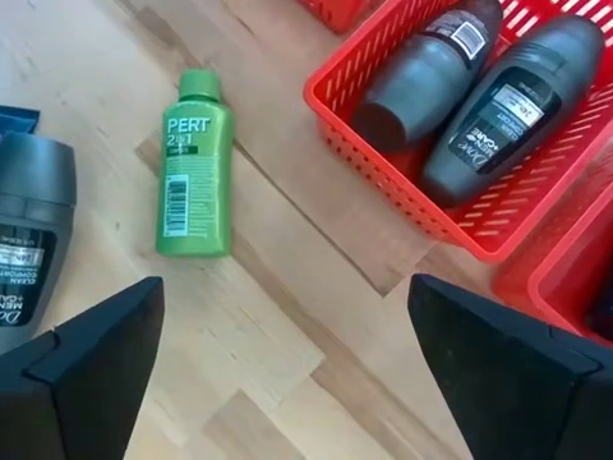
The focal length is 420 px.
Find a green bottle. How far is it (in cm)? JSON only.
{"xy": [197, 180], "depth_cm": 20.7}
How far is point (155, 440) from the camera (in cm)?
21.3
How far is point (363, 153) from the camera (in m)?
0.199
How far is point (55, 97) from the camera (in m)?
0.239
